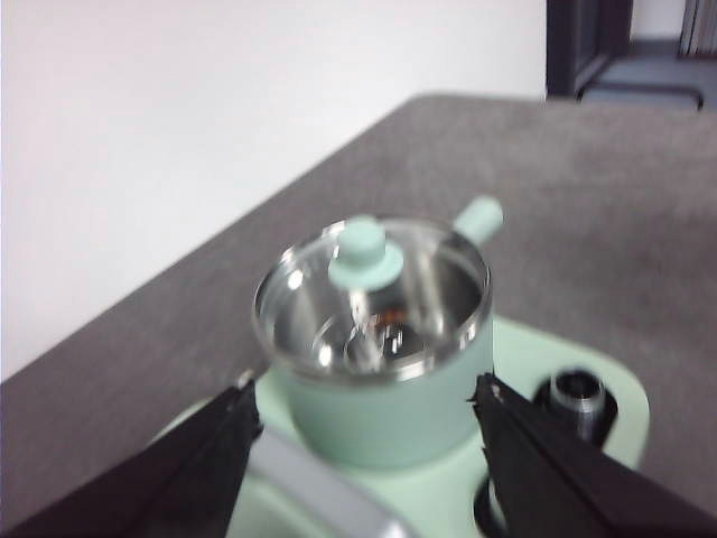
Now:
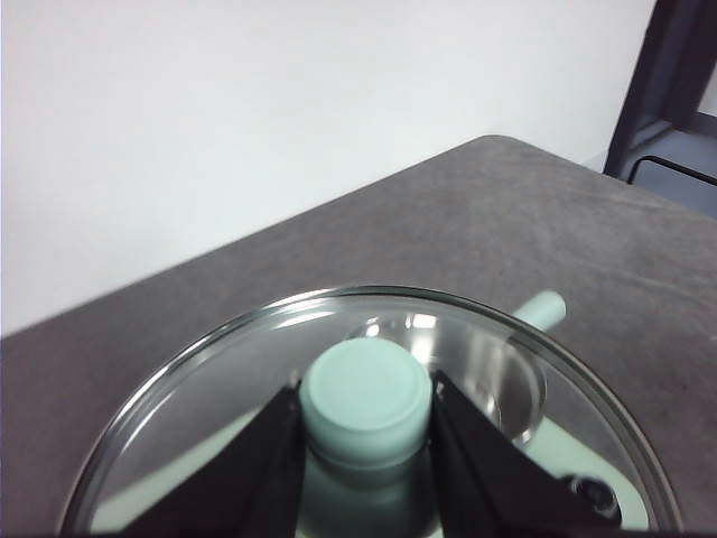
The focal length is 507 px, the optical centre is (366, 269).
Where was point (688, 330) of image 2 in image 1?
[650, 211]
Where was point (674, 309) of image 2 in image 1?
[632, 197]
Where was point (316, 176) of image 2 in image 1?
[242, 178]
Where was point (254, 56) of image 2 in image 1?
[131, 67]
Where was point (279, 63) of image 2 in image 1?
[161, 68]
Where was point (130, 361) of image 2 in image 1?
[81, 405]
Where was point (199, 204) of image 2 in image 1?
[123, 233]
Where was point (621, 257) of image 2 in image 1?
[567, 165]
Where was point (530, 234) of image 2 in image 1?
[472, 172]
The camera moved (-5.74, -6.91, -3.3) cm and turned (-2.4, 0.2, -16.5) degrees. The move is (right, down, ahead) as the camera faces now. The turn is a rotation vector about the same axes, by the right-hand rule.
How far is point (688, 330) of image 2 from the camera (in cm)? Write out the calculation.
Match in image 1: (650, 211)
Lens distortion: small
Corrected for the turn = (650, 211) rotated by (2.4, -0.2, 16.5) degrees = (656, 273)
Shift in y = 273 - 330 = -57 px
Pixels from centre = 273 - 269 = 4 px
Depth = (focal length * move down - pixels from centre * move ahead) / shift = (507 * (-6.91) - 4 * (-3.3)) / (-57) = (-3503.37 - (-13.2)) / (-57) = -3490.17 / (-57) = 61.2 cm
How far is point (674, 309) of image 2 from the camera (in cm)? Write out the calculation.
Match in image 1: (632, 197)
Lens distortion: small
Corrected for the turn = (632, 197) rotated by (2.4, -0.2, 16.5) degrees = (643, 254)
Shift in y = 254 - 309 = -55 px
Pixels from centre = 254 - 269 = -15 px
Depth = (focal length * move down - pixels from centre * move ahead) / shift = (507 * (-6.91) - (-15) * (-3.3)) / (-55) = (-3503.37 - 49.5) / (-55) = -3552.87 / (-55) = 64.6 cm
